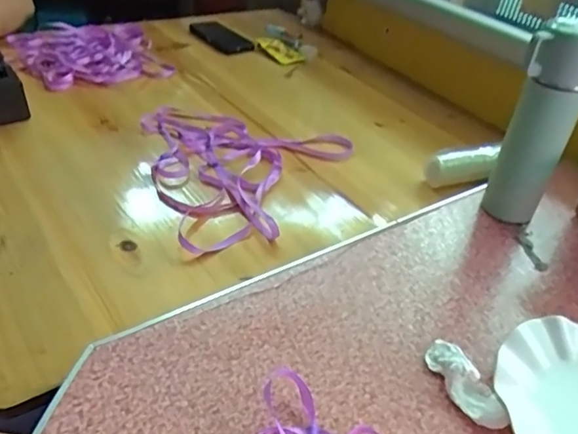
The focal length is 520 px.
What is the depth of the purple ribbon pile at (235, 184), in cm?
77.1
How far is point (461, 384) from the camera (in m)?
0.46
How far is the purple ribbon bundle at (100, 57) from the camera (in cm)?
103.3
